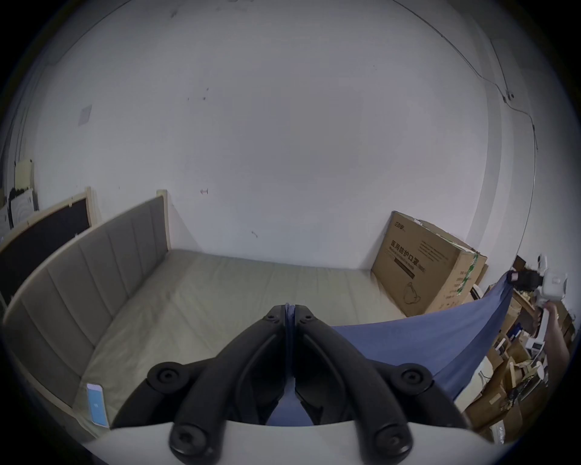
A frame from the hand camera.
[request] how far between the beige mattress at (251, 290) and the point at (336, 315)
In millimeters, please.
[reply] Measured point to point, the beige mattress at (251, 290) and the point at (336, 315) are 439 mm apart.
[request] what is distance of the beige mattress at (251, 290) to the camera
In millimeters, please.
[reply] The image puts the beige mattress at (251, 290) at a depth of 821 mm.
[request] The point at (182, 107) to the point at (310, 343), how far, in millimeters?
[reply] The vector from the point at (182, 107) to the point at (310, 343) has a length of 1177 mm.
